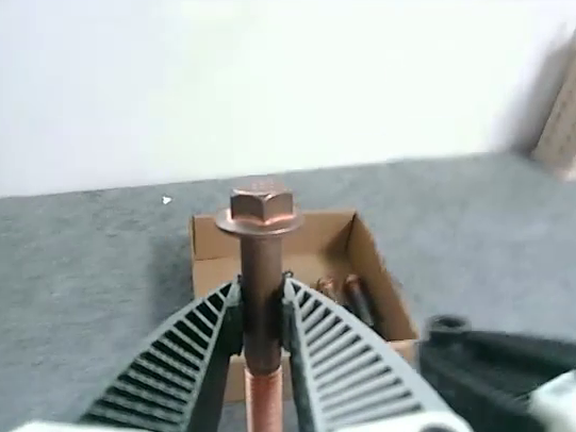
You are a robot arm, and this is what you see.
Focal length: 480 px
[INFO] d(the copper-coloured hex-head bolt at pixel (264, 213), the spot at pixel (47, 339)): 0.327m
[INFO] camera range gap the spot at pixel (58, 362) over the spot at pixel (135, 368): 0.253m
[INFO] foreground pick, the spot at pixel (233, 42) vs the copper-coloured hex-head bolt at pixel (264, 213): the copper-coloured hex-head bolt at pixel (264, 213)
[INFO] greater camera distance (the spot at pixel (111, 335), the spot at pixel (201, 120)): the spot at pixel (201, 120)
[INFO] farther from viewpoint the spot at pixel (47, 339) vs the spot at pixel (516, 279): the spot at pixel (516, 279)
